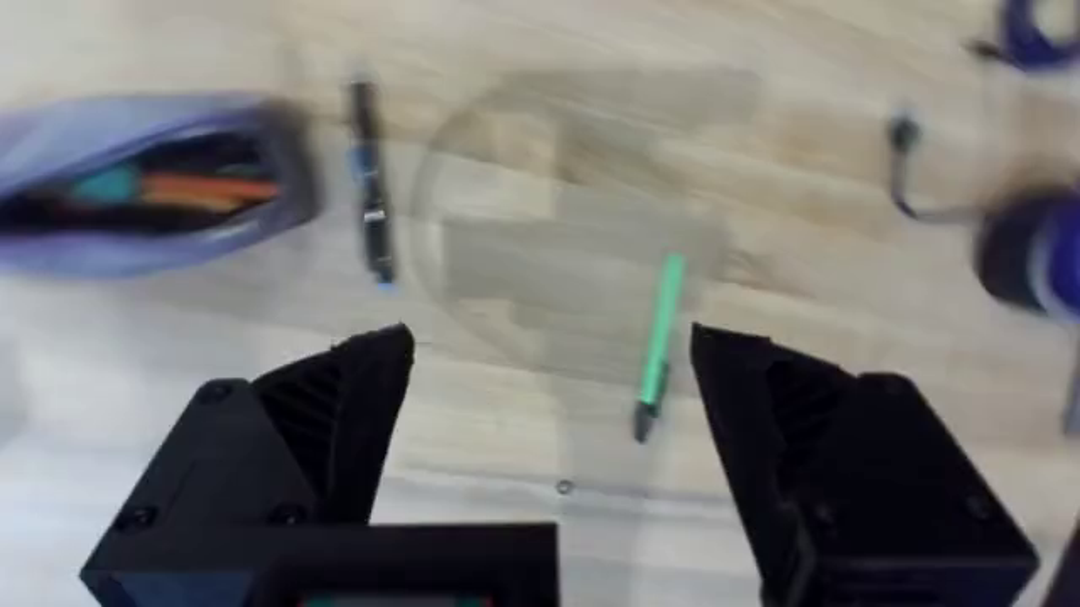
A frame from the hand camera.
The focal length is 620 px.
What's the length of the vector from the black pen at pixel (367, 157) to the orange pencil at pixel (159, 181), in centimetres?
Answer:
11.8 centimetres
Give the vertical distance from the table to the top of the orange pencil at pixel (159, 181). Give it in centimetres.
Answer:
3.3 centimetres
